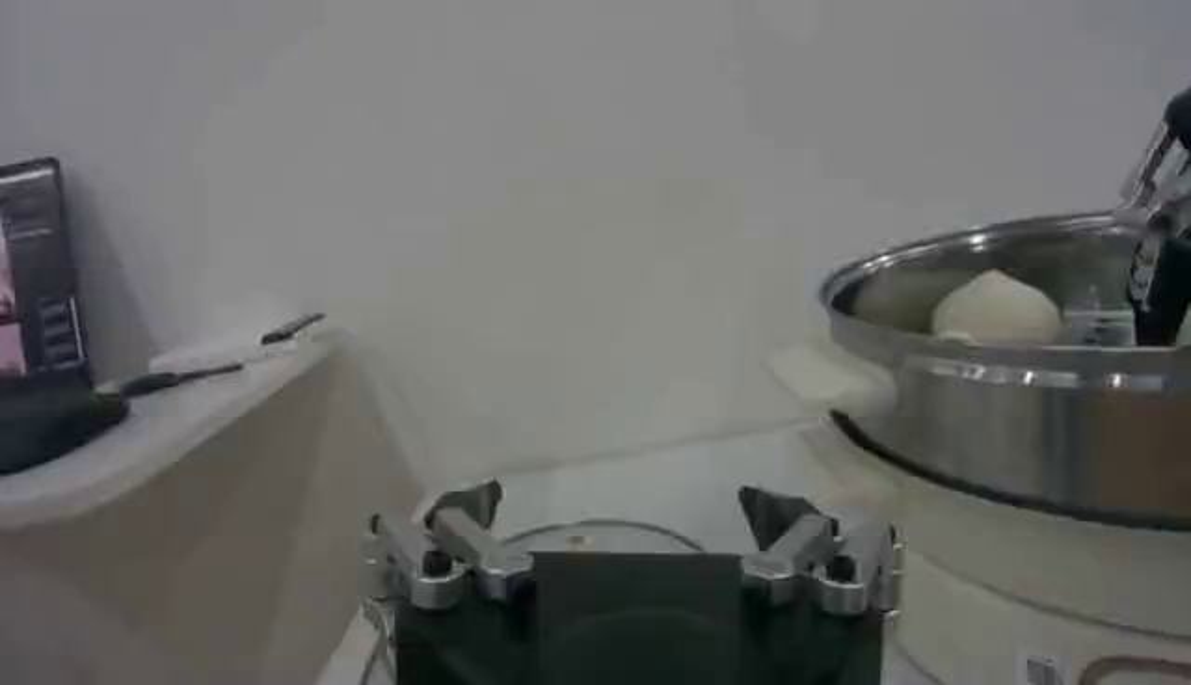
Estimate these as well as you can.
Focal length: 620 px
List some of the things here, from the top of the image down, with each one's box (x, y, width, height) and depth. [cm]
1. metal steamer pot: [772, 214, 419, 317]; 23.2 cm
2. white steamed bun: [930, 270, 133, 74]; 40.5 cm
3. round plate: [502, 519, 201, 36]; 58.0 cm

